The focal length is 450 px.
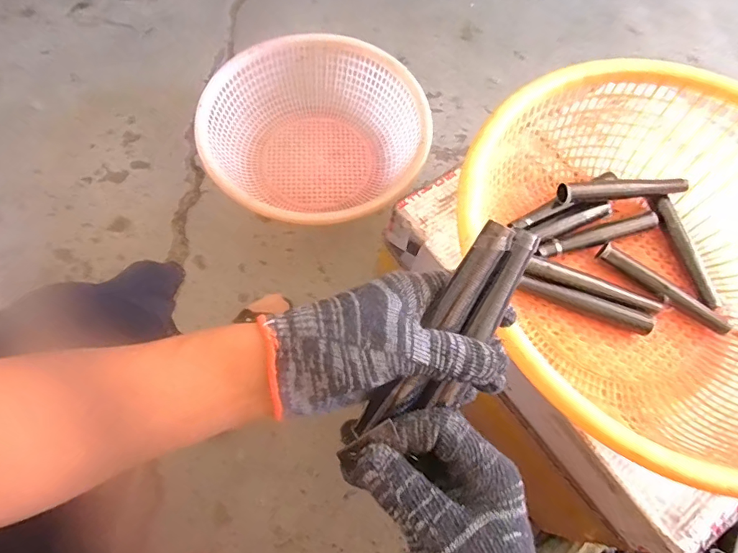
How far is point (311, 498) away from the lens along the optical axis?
664 millimetres

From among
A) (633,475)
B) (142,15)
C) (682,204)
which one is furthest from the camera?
(142,15)

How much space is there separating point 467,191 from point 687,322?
307 millimetres

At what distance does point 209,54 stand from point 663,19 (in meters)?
1.082

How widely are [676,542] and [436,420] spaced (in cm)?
34.6

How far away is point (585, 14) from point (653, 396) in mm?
1007

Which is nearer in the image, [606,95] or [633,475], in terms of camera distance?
[633,475]

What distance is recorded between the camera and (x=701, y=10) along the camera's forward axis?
115.6cm

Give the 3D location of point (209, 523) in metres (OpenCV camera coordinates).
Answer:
(-0.229, 0.354, 0.635)

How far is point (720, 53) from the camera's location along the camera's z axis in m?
1.100

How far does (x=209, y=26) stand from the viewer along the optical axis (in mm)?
1007

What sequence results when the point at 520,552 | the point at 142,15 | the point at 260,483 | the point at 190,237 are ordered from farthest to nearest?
the point at 142,15, the point at 190,237, the point at 260,483, the point at 520,552

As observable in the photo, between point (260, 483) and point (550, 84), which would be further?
point (260, 483)

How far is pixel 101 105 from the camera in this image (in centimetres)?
90.2

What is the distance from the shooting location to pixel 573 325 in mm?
496

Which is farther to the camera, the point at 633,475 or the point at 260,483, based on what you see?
the point at 260,483

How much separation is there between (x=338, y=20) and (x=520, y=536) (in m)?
1.104

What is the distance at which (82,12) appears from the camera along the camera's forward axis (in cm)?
100.2

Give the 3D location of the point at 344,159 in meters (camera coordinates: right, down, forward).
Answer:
(-0.051, -0.234, 0.906)

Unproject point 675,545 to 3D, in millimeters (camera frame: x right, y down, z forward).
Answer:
(279, 246, 427)

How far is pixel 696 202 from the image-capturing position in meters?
0.552

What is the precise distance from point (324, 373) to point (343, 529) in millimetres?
533

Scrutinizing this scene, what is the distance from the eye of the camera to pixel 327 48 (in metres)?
0.868
